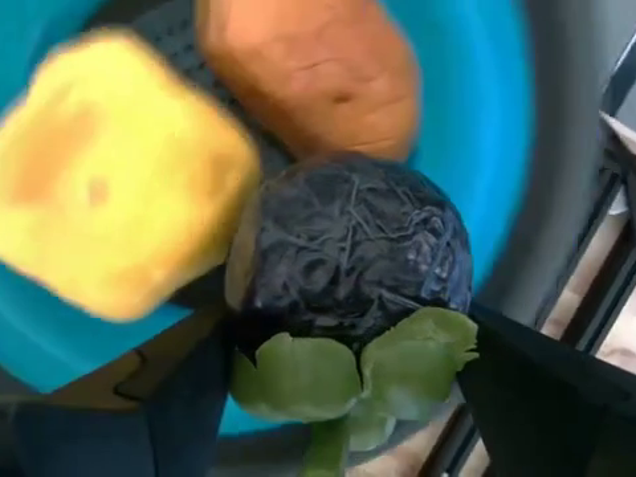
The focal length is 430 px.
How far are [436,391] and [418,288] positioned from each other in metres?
0.021

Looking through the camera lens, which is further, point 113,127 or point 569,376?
point 113,127

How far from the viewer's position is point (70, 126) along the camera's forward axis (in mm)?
96

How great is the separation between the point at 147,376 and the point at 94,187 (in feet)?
0.177

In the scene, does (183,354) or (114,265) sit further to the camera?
(114,265)

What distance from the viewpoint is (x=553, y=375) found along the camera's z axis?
68mm

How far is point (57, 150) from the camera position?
97mm

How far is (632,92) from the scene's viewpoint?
1.142 ft

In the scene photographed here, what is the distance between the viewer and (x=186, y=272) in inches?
4.24

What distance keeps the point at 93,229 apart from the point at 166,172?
2.2cm

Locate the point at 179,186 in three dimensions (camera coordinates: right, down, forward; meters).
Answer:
(-0.033, -0.012, 0.101)

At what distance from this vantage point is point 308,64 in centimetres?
12.3

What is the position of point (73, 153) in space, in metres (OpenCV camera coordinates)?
(-0.056, -0.020, 0.097)

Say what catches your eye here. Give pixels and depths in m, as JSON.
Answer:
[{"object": "dark purple fruit", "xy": [350, 252], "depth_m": 0.086}]

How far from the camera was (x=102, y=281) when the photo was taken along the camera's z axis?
102 millimetres

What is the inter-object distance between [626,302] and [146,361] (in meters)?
0.391

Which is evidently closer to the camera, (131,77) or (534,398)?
(534,398)

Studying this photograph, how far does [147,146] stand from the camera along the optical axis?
0.324ft
